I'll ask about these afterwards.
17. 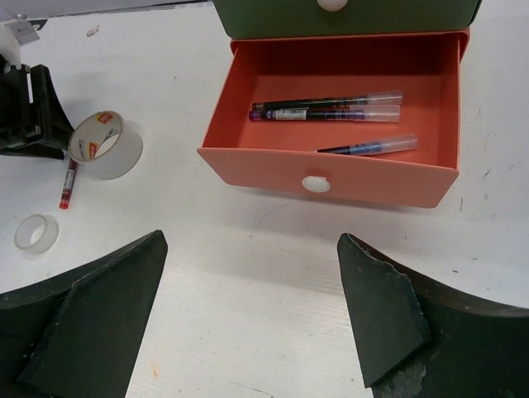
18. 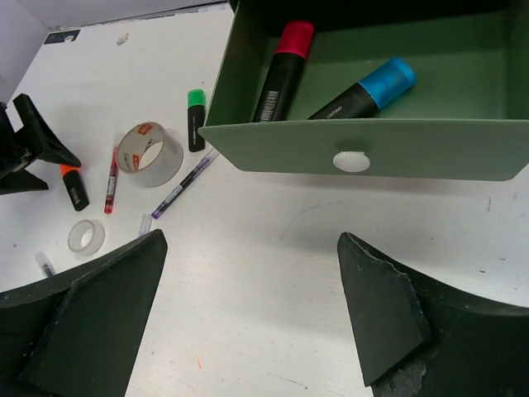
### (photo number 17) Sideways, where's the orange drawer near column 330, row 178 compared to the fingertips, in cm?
5.6 to the right

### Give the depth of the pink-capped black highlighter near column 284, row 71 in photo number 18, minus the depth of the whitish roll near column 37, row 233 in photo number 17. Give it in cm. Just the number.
-18.1

